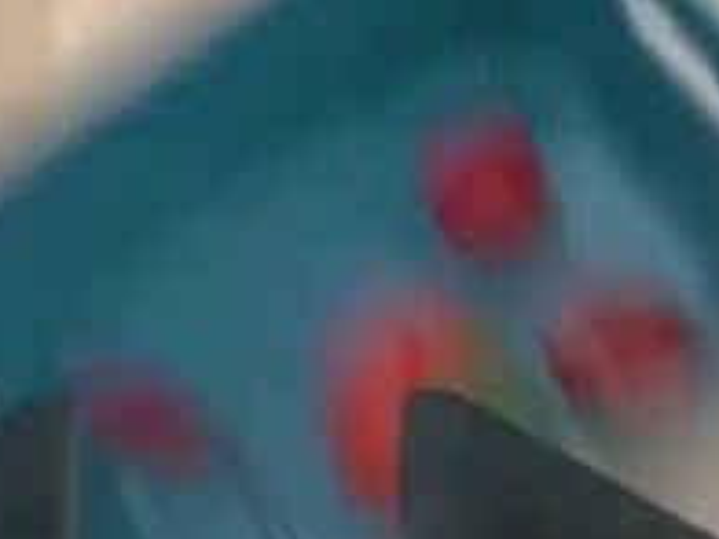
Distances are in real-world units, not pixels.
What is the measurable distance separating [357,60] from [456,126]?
2.6 cm

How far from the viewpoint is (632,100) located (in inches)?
9.60

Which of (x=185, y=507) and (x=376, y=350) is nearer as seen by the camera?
(x=376, y=350)

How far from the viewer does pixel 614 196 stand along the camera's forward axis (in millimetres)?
251

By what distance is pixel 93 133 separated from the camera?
233mm

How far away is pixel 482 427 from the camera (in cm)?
9.9

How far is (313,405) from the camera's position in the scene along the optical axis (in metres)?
0.253

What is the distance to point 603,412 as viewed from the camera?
0.695ft

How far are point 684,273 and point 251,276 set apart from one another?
89 millimetres

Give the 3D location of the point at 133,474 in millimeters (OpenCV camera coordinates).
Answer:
(-50, 45, 257)

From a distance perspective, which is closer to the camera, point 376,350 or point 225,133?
point 376,350

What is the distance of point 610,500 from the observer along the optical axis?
3.38 inches

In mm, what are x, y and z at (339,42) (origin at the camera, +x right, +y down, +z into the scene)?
(-5, -47, 247)

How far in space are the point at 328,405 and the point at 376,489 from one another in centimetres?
2.3

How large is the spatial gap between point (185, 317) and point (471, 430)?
0.175 m

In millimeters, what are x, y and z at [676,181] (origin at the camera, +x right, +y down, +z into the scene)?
(59, -17, 242)

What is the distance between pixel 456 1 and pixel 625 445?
0.094 m

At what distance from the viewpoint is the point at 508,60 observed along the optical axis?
0.860ft

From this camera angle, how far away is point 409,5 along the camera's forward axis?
24.7 centimetres
